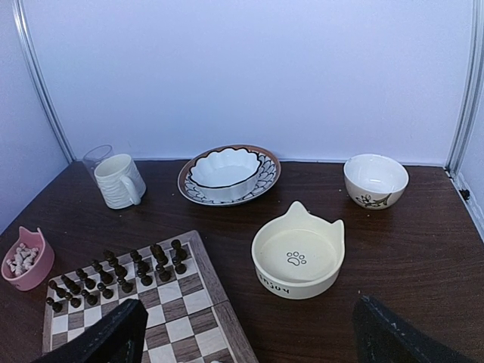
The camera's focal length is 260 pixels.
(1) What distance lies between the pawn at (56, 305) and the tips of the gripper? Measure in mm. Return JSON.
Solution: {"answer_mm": 367}
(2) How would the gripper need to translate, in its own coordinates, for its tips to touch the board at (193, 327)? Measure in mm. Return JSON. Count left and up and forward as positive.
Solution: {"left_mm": 64, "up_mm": -181, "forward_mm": 111}
